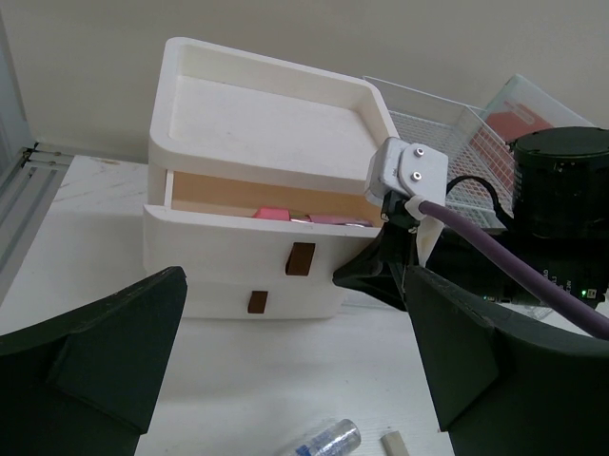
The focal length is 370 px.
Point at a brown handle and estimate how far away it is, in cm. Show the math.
Pixel: (301, 256)
Endpoints: (288, 256), (312, 262)
Size in pixels = √((312 - 288)² + (262 - 256)²) = 25 px
Real size ≈ 2.2 cm
Depth = focal length × real size / size in pixels = 370 × 2.2 / 25 = 32.6 cm
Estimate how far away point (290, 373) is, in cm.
47.5
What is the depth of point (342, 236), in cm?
32.4
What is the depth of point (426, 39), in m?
0.620
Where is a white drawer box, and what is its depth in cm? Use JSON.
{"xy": [254, 132], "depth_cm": 39.4}
